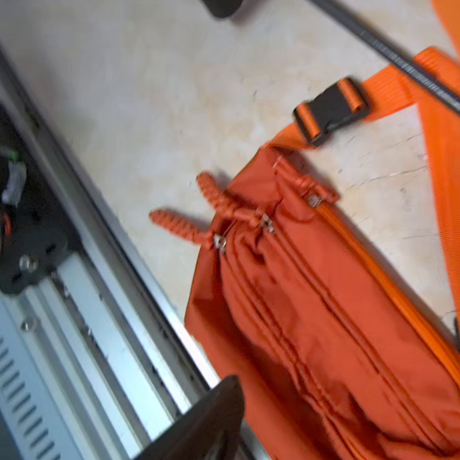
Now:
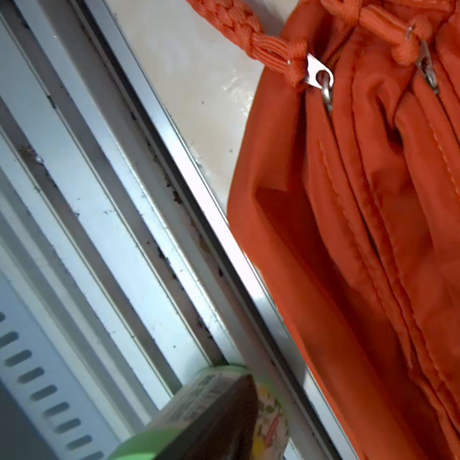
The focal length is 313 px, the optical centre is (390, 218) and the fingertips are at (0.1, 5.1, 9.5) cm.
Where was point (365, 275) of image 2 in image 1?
[260, 335]
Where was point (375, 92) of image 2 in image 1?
[243, 241]
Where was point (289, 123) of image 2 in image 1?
[210, 267]
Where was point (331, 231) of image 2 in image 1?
[238, 314]
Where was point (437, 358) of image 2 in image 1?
[320, 382]
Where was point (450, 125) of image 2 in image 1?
[282, 246]
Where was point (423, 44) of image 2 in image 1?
[263, 216]
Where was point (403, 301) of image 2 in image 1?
[287, 345]
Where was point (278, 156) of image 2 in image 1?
[205, 283]
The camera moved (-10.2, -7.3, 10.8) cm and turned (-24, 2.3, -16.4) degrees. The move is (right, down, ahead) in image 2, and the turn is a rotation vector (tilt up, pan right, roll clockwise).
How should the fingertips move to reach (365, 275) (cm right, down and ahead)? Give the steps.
Same point in image 1: (260, 335)
Lens distortion: small
Corrected for the turn = (260, 335) rotated by (24, -2.3, 16.4) degrees = (242, 160)
Parallax in x = 242 - 365 = -123 px
Pixels from centre = 242 - 390 = -148 px
Depth = (focal length · move right - pixels from centre · move ahead) / parallax = (313 · (-10.2) - (-148) · 10.8) / (-123) = (-3192.6 - (-1598.4)) / (-123) = -1594.2 / (-123) = 13.0 cm
Right of the camera ≈ -1.0 cm
Down from the camera ≈ 2.2 cm
Offset = (right, down, depth) - fingertips = (-1.0, 2.2, 13.0) - (0.1, 5.1, 9.5) = (-1.1, -2.9, 3.5) cm
Between the fingers? no
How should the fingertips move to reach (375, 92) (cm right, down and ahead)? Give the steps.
Same point in image 1: (243, 241)
Lens distortion: small
Corrected for the turn = (243, 241) rotated by (24, -2.3, 16.4) degrees = (233, 55)
Parallax in x = 233 - 375 = -142 px
Pixels from centre = 233 - 390 = -157 px
Depth = (focal length · move right - pixels from centre · move ahead) / parallax = (313 · (-10.2) - (-157) · 10.8) / (-142) = (-3192.6 - (-1695.6)) / (-142) = -1497 / (-142) = 10.5 cm
Right of the camera ≈ -0.5 cm
Down from the camera ≈ -4.0 cm
Offset = (right, down, depth) - fingertips = (-0.5, -4.0, 10.5) - (0.1, 5.1, 9.5) = (-0.6, -9.1, 1.0) cm
Between the fingers? no
